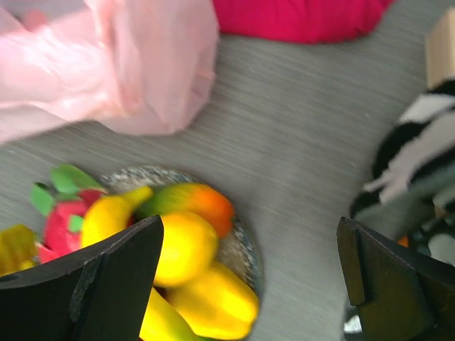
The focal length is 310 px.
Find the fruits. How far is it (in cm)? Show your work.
Pixel: (187, 250)
Edge pixels: (184, 282), (191, 213)
Size in pixels = √((191 - 184)² + (282 - 213)²) = 69 px
Physical size ≈ 6.0 cm
Depth = focal length × physical size / size in pixels = 310 × 6.0 / 69 = 27.0 cm
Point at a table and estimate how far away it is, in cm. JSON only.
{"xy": [298, 151], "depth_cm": 37.7}
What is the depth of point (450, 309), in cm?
6.7
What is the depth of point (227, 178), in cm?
38.0
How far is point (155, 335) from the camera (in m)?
0.239
